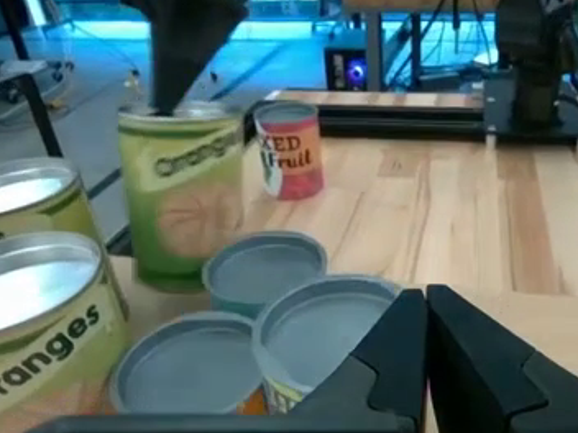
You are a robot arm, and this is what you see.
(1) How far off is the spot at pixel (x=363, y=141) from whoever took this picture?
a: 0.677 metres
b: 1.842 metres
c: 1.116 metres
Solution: a
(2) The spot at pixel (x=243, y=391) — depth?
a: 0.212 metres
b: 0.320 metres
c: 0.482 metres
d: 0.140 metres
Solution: a
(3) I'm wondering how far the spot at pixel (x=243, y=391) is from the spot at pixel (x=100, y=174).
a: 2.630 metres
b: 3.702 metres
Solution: a
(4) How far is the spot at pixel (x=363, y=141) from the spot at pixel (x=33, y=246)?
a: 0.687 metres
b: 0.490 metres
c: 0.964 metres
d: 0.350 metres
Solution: b
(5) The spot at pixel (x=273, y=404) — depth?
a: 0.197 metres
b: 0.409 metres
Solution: a
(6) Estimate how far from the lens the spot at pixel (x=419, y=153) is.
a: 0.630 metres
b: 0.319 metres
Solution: a
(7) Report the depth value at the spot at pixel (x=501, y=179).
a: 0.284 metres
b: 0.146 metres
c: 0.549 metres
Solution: c
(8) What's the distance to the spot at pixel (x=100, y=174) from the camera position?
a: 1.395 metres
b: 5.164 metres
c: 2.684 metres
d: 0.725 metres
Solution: c
